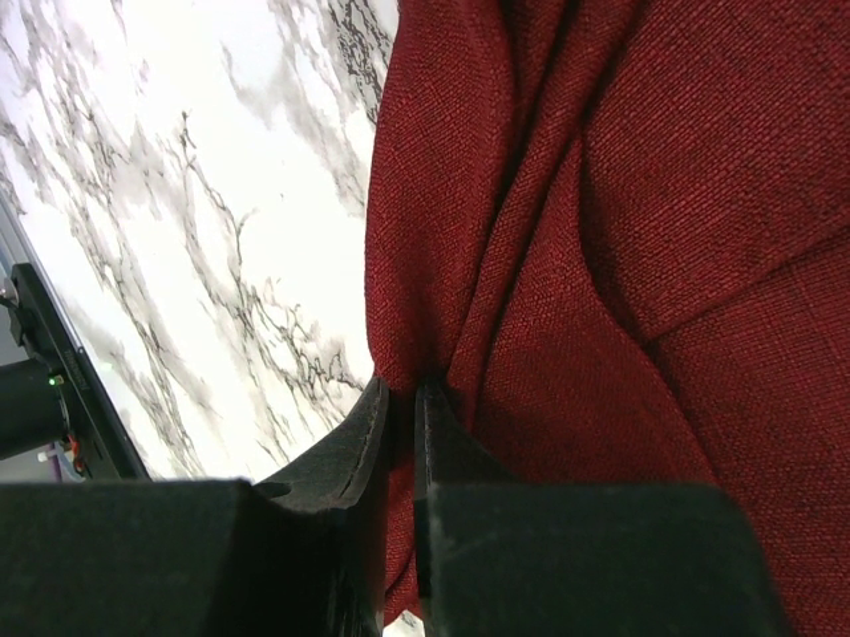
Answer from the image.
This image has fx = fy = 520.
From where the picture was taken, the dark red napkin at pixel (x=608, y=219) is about 0.105m away.
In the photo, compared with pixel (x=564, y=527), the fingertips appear higher.
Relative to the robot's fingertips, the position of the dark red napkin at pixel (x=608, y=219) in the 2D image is higher.
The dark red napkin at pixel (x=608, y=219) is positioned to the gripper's right.
